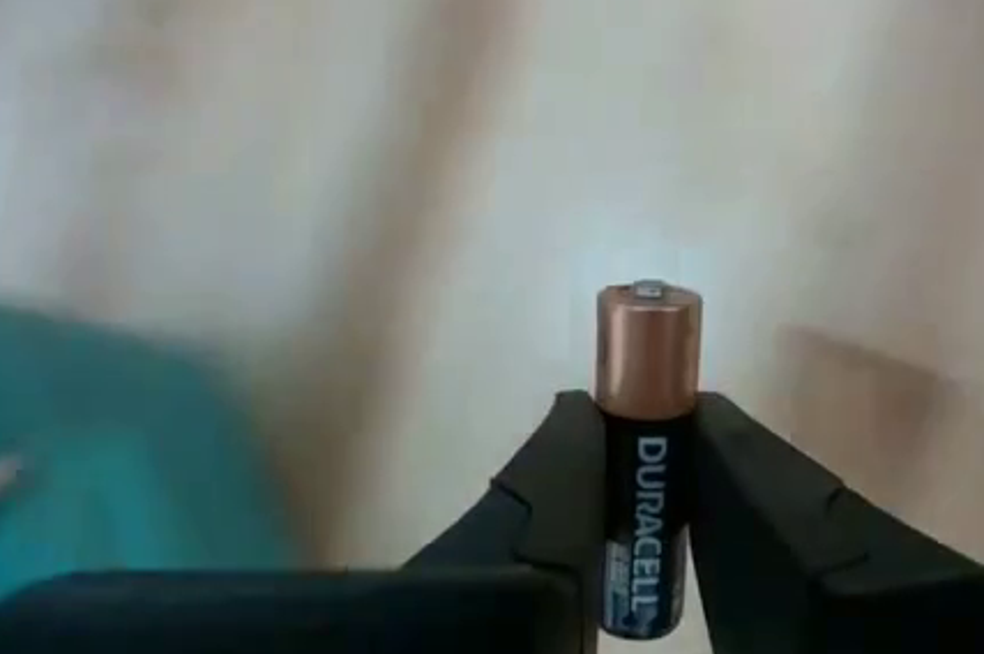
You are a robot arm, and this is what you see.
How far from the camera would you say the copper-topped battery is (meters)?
About 0.087 m.

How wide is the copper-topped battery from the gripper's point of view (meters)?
0.012 m wide.

